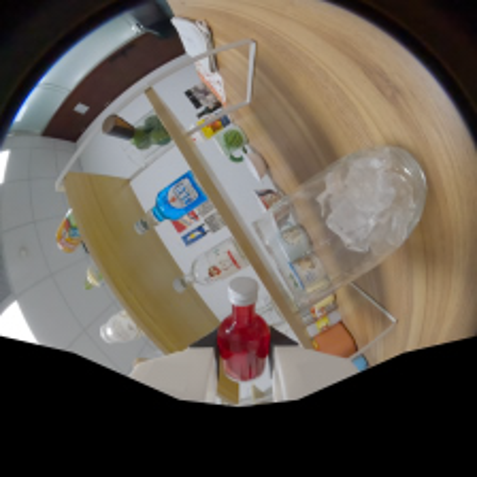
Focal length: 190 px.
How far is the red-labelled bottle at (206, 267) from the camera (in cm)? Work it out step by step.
Physical size ≈ 3.0 cm
Edges: (200, 256), (214, 280)
Size in pixels = sqrt((214 - 200)^2 + (280 - 256)^2) = 28 px
Depth = focal length * physical size / size in pixels = 190 * 3.0 / 28 = 20.4 cm
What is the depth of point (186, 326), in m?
0.280
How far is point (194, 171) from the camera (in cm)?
16.0
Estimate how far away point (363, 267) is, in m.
0.090
